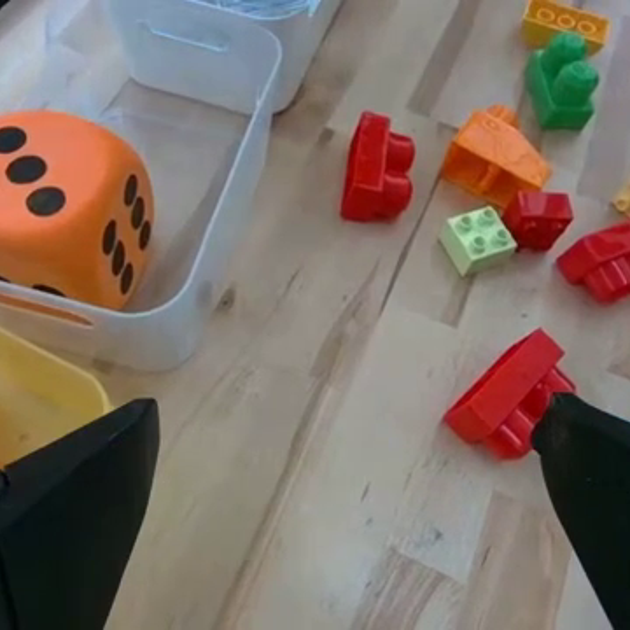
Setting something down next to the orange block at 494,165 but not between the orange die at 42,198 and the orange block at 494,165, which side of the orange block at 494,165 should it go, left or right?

right

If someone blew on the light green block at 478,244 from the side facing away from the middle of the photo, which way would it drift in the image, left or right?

left

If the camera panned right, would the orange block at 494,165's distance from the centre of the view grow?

no

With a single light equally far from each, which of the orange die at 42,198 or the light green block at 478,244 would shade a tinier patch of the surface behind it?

the light green block

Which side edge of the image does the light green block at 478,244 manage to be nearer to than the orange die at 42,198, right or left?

right

